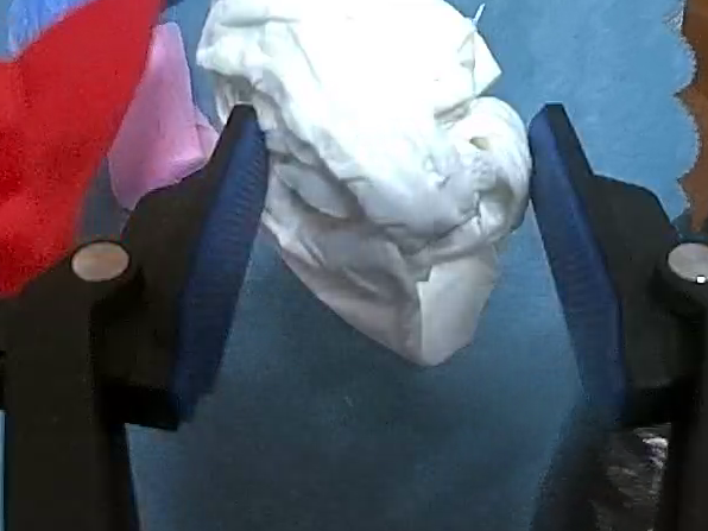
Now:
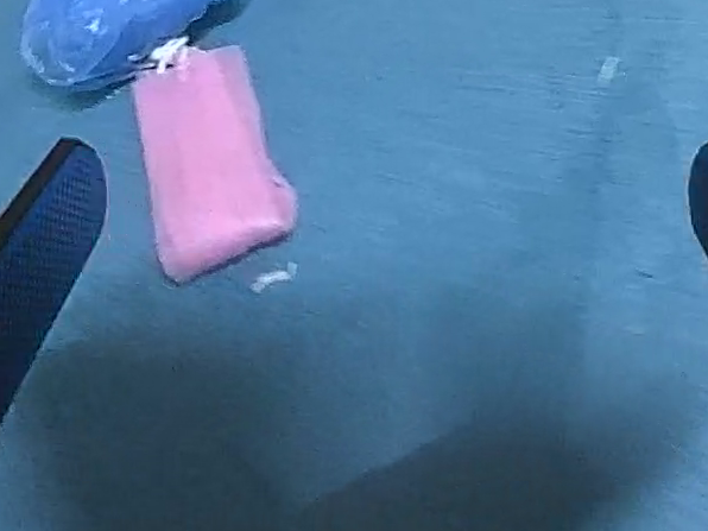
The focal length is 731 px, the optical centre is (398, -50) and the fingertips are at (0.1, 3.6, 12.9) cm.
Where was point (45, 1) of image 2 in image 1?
[23, 2]
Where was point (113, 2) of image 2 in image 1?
out of view
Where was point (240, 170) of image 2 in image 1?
[174, 135]
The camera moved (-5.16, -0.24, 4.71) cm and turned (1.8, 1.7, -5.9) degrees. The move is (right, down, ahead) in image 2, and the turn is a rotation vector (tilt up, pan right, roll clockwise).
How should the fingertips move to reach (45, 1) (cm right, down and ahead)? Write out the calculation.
Match in image 1: (23, 2)
Lens distortion: too large to triangulate
Estimated depth: about 24.1 cm
Right of the camera: about -12.7 cm
Down from the camera: about 1.9 cm
From the fingertips = (right, down, depth) - fingertips = (-12.7, 1.9, 24.1) - (0.1, 3.6, 12.9) = (-12.8, -1.7, 11.2) cm
Between the fingers? no
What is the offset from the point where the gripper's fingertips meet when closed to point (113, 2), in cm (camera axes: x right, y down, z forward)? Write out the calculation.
Match in image 1: out of view, so can't triangulate
Estimated depth: about 23.9 cm
Right of the camera: about -9.9 cm
Down from the camera: about 1.8 cm
From the fingertips = (right, down, depth) - fingertips = (-9.9, 1.8, 23.9) - (0.1, 3.6, 12.9) = (-10.0, -1.8, 11.0) cm
Between the fingers? no
